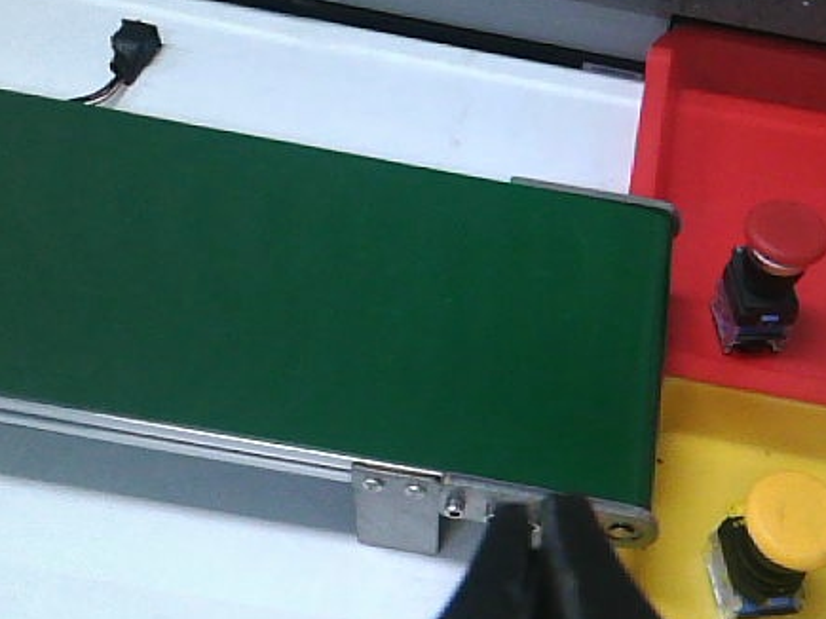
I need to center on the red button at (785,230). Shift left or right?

Right.

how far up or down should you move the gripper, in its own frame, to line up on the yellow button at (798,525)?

Down by 11.5 cm.

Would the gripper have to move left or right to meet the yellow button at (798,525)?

Right!

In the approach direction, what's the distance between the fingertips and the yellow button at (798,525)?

Roughly 18.9 cm.

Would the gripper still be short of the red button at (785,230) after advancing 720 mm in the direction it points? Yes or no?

No.

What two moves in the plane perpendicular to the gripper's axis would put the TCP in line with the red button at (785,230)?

Right by 10.4 cm and down by 3.8 cm.

